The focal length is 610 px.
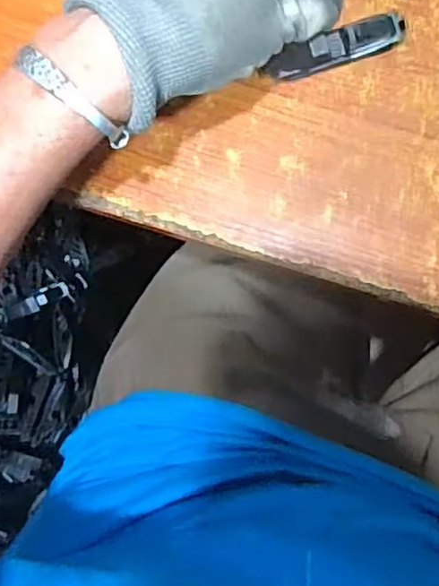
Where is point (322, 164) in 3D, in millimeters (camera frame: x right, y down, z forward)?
(56, -70, 323)

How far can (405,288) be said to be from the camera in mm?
316

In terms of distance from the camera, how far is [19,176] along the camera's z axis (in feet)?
0.81

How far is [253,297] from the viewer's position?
417mm

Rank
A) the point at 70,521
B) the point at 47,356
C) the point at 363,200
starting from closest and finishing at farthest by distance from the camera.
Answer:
1. the point at 363,200
2. the point at 70,521
3. the point at 47,356

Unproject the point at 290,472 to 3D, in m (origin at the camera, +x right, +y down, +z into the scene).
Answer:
(0.045, 0.109, 0.391)

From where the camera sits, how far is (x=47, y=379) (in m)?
0.69

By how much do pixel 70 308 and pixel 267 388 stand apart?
1.166 feet

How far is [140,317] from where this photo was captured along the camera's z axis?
18.03 inches

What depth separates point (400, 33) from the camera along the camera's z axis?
1.038 feet

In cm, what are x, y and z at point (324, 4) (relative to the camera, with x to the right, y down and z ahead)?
(5.3, -14.6, 29.5)

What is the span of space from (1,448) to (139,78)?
1.815 ft

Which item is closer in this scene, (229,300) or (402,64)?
(402,64)

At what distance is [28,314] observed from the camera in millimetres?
698

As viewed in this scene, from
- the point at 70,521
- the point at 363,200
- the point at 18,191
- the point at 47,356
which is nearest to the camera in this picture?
the point at 18,191

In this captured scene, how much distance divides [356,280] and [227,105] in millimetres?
118

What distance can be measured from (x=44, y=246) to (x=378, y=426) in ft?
1.50

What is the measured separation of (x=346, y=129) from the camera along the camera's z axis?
323 millimetres

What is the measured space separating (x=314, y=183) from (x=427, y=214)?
0.06 metres

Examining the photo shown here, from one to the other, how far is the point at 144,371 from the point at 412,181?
23.2 centimetres

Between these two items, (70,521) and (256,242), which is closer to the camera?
(256,242)

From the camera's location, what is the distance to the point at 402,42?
322 mm

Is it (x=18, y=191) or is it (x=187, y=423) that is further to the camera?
(x=187, y=423)
